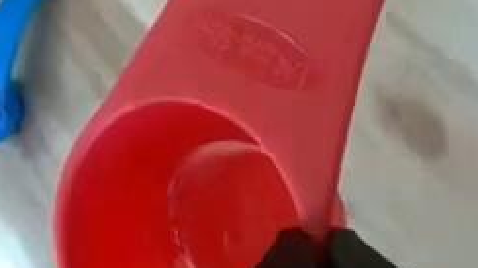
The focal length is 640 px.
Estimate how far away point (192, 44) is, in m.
0.106
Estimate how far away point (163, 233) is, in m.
0.135
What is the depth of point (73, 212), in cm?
12.4
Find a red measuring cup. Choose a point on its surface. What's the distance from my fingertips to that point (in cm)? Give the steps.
Where the fingertips would meet: pixel (324, 260), depth ≈ 11.0 cm
Red measuring cup: pixel (206, 157), depth ≈ 12.7 cm
Forward = object depth - fingertip depth = 12.7 - 11.0 = 1.7 cm
Right of the fingertips ≈ -2.2 cm
Down from the fingertips ≈ -1.8 cm
Total distance = √(forward² + right² + down²) = √(1.7² + (-2.2)² + (-1.8)²) = 3.3 cm
